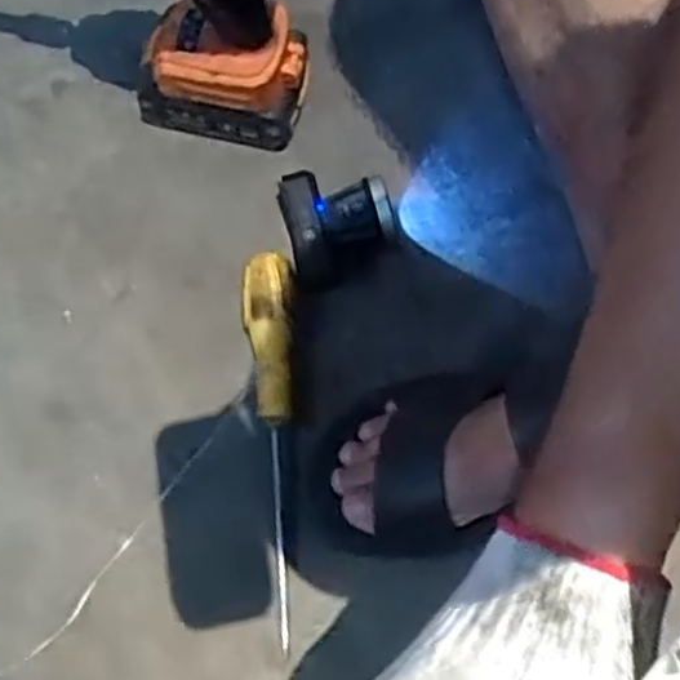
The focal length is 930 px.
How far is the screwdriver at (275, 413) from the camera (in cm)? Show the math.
Opposite edges: (280, 251), (280, 650)
Actual span parallel to the image plane ≈ 24.3 cm
Apparent span = 650 - 251 = 399 px
Depth = focal length × actual span / apparent span = 930 × 24.3 / 399 = 56.6 cm
